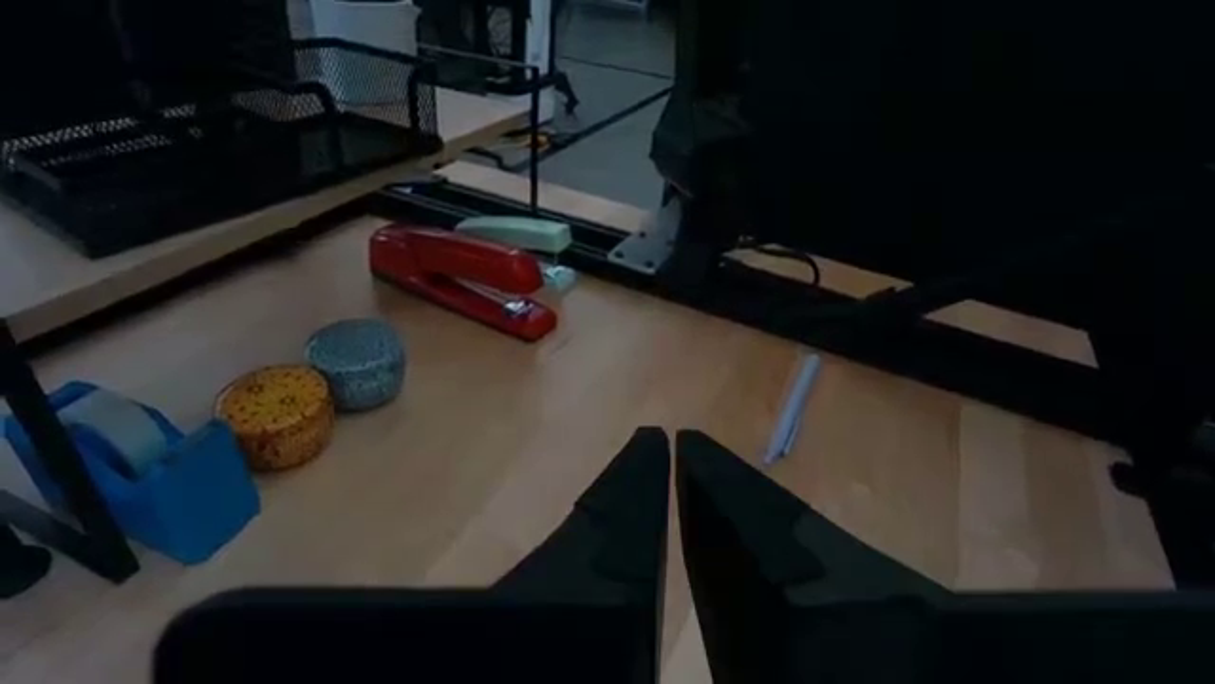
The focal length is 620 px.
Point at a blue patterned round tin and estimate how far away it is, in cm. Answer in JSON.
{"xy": [355, 350], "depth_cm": 40.4}
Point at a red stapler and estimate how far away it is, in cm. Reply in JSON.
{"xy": [479, 276], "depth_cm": 50.5}
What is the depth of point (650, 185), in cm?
288.5
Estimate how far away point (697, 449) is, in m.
0.095
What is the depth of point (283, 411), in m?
0.354
